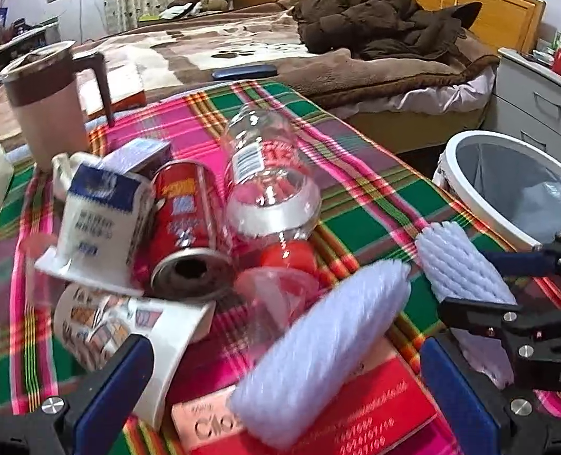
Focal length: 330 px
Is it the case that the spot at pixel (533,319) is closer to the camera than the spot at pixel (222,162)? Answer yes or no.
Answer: yes
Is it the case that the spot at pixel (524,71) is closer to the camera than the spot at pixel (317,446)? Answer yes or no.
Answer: no
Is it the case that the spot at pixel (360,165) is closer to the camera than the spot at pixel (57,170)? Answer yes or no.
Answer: no
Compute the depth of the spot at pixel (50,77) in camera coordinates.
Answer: roughly 23.2 cm
